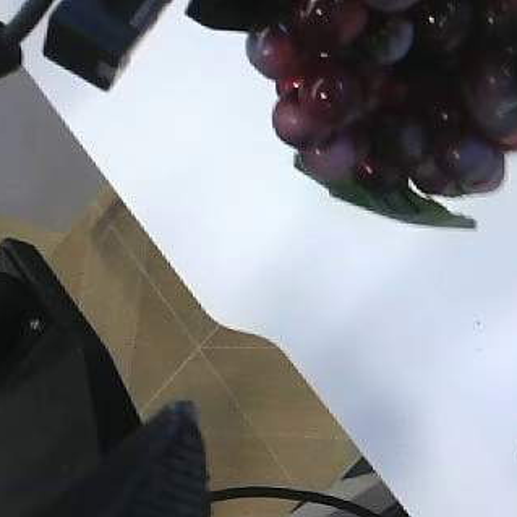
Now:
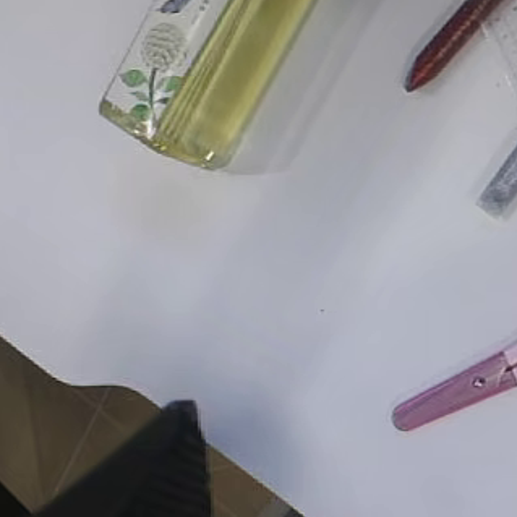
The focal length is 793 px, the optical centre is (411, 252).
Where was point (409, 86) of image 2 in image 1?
out of view
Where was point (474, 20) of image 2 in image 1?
out of view
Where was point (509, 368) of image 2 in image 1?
out of view
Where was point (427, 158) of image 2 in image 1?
out of view
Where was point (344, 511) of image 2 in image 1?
out of view
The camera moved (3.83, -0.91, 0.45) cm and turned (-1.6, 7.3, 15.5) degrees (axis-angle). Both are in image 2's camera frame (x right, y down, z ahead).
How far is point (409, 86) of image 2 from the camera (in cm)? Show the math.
Same point in image 1: out of view, so can't triangulate
Depth by eye ≈ 42.5 cm
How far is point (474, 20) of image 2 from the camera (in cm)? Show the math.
Same point in image 1: out of view, so can't triangulate
Depth by eye ≈ 41.7 cm
